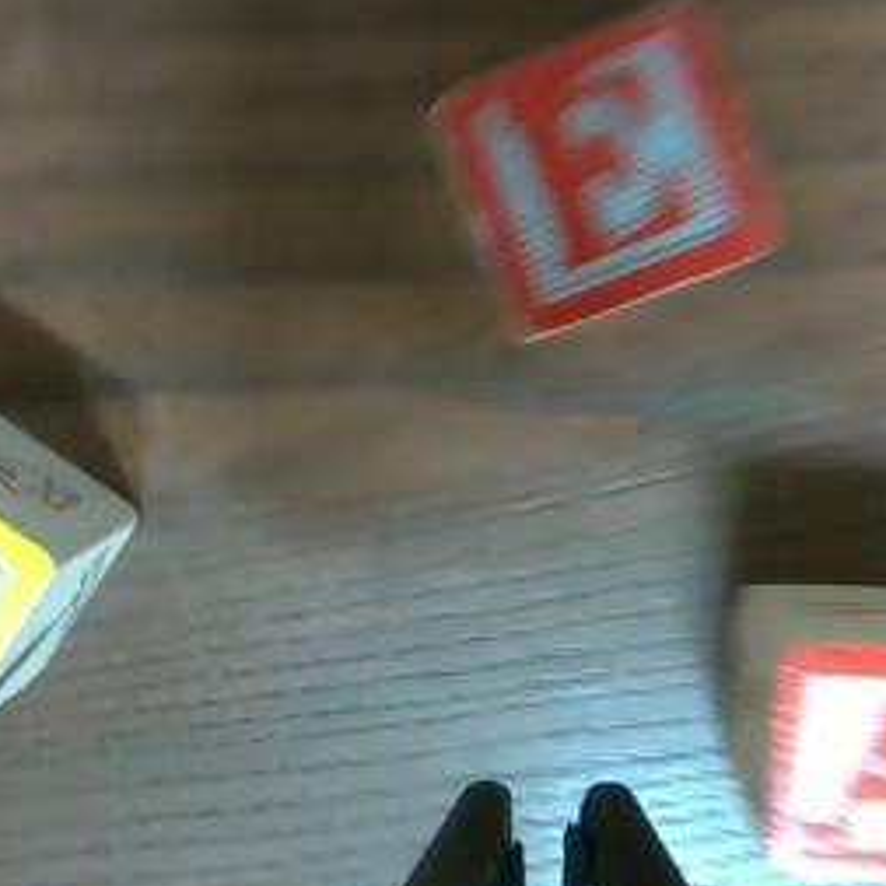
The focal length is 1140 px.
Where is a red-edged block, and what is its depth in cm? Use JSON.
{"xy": [607, 180], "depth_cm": 12.6}
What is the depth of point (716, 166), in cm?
12.7
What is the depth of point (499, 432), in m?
0.160
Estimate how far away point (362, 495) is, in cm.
16.1
